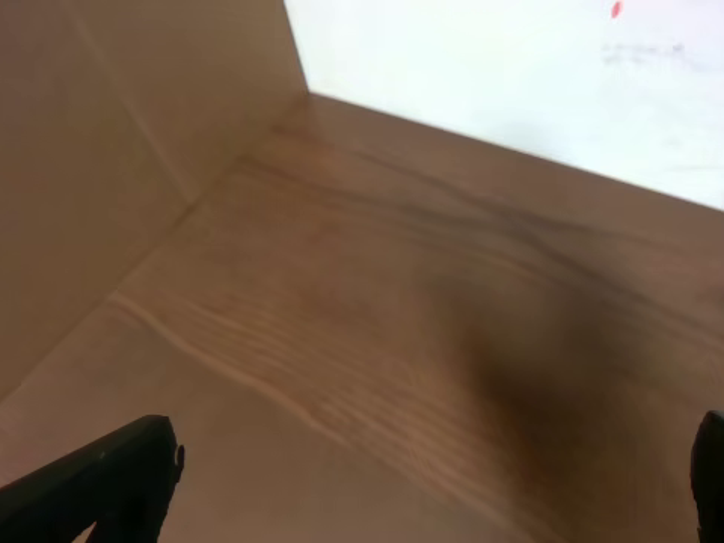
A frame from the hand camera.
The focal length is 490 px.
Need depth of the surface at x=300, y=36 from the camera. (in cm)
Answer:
About 60.5 cm.
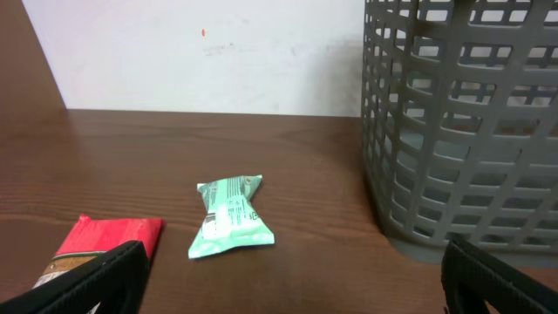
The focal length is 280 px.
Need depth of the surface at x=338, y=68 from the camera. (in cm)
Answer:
About 57.6 cm.
